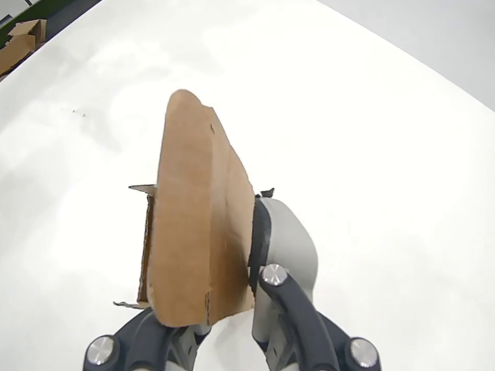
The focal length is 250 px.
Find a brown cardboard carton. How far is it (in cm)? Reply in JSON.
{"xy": [194, 276], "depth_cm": 7.4}
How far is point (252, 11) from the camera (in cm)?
32.8
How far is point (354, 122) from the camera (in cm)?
26.0
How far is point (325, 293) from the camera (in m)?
0.217
